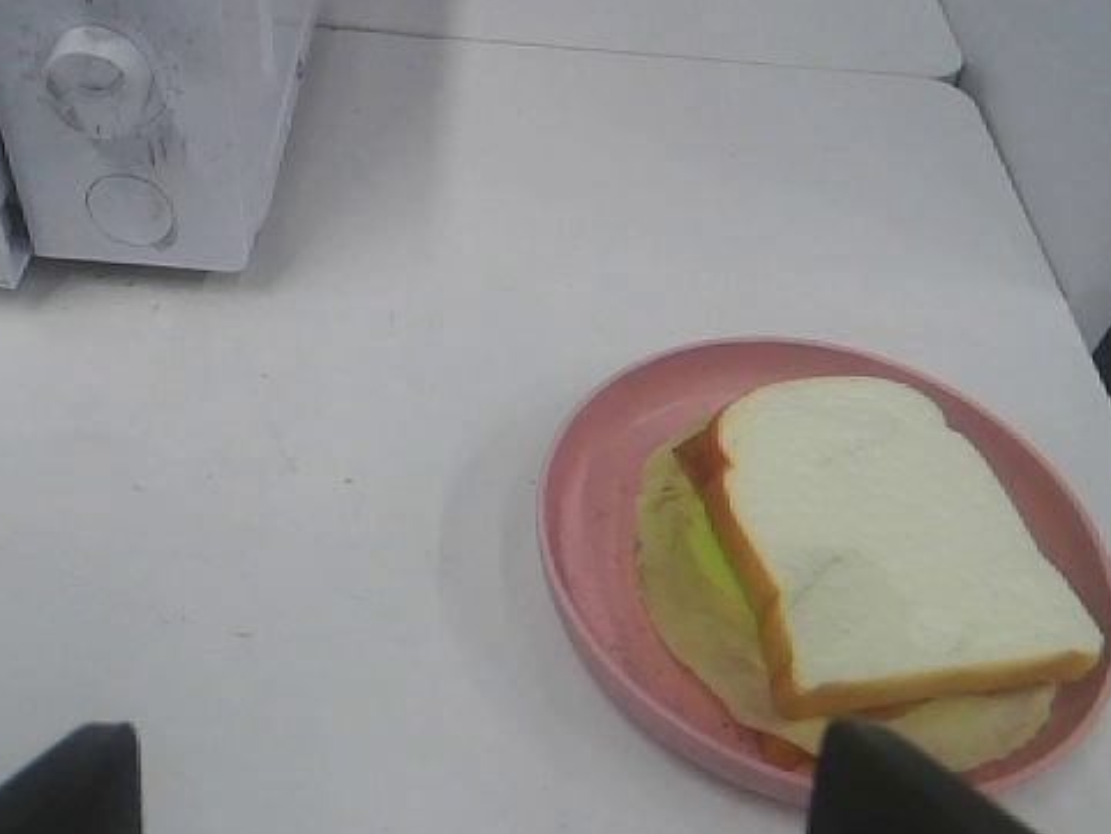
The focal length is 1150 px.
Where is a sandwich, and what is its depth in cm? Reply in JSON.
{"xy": [837, 560], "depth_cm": 38.7}
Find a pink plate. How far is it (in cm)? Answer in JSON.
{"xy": [673, 389], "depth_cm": 47.9}
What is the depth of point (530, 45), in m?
0.69
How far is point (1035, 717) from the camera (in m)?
0.39
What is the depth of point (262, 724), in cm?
39.1
